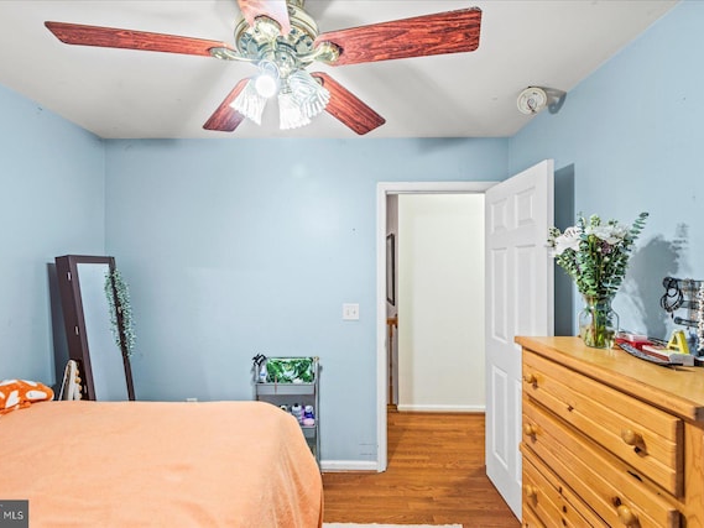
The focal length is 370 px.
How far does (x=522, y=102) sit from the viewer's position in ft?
6.41

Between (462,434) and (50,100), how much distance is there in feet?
12.5

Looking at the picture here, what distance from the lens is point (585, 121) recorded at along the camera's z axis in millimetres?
1842

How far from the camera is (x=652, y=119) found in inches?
56.4

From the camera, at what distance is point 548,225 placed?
5.99ft

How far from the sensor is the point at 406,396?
3769 millimetres

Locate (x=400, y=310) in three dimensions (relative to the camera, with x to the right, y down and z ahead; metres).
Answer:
(0.49, 0.49, 3.80)

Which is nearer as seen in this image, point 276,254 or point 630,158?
point 630,158

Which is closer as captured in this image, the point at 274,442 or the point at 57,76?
the point at 274,442

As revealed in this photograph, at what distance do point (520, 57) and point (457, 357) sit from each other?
9.34 feet

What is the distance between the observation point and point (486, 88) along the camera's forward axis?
6.42 feet

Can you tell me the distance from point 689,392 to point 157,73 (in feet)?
7.46

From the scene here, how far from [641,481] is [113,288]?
275 centimetres

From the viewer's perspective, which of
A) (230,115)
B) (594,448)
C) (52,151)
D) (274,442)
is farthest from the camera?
(52,151)

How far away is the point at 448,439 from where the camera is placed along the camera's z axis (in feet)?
10.3

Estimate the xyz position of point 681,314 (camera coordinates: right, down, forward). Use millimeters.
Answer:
(1105, 171, 1273)

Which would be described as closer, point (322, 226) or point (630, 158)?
point (630, 158)

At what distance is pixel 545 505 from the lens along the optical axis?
1.32 metres

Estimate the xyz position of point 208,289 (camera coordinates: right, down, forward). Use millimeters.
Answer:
(-1058, 192, 2654)

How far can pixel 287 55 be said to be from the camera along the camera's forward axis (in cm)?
122

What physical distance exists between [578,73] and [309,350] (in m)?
2.26

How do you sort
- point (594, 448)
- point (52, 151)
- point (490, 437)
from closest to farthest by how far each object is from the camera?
point (594, 448)
point (52, 151)
point (490, 437)

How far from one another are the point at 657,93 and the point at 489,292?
1.45 meters
